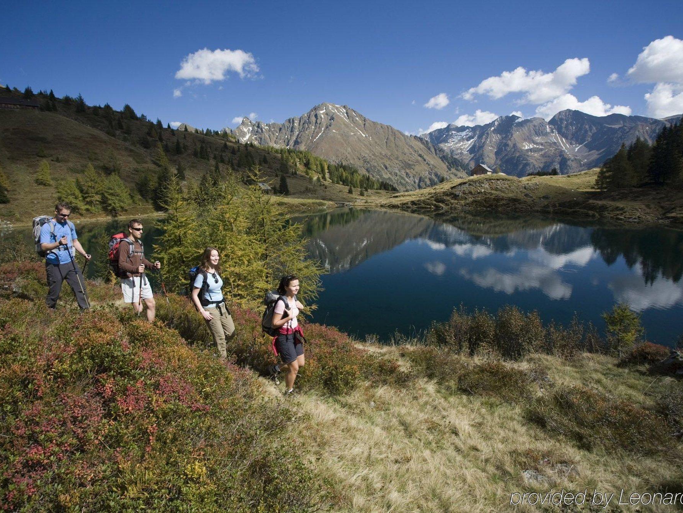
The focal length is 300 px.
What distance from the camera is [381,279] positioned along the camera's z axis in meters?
35.4

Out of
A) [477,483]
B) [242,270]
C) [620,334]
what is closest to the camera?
[477,483]

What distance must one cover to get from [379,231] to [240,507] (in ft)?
221

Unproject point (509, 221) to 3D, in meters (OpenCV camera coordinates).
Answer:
(43.11, -8.87, 80.16)

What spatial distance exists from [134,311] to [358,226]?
231 ft

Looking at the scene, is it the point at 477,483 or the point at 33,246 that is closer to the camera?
the point at 477,483

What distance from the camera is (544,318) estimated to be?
2416 centimetres

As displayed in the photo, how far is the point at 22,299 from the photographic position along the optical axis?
730 centimetres

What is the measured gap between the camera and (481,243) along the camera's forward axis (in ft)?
181

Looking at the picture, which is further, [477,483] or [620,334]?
[620,334]

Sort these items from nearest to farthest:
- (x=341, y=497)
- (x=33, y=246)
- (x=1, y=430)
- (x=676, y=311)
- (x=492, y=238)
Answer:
(x=1, y=430)
(x=341, y=497)
(x=676, y=311)
(x=33, y=246)
(x=492, y=238)

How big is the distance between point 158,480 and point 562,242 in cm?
6575

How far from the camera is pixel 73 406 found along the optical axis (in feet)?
11.0

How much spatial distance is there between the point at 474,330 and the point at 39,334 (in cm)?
2016

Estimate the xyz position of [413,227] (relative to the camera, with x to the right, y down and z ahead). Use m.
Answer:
(17.57, -7.10, 75.93)

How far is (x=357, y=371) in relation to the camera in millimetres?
8160

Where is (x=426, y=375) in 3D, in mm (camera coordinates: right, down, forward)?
(2753, 3916, 10110)

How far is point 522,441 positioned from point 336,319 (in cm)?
1838

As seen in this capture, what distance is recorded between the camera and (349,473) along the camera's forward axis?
487 cm

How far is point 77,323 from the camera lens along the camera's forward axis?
15.6 feet

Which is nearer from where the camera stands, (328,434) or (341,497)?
(341,497)

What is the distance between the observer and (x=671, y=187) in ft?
244

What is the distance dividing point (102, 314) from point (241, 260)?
10.3 metres
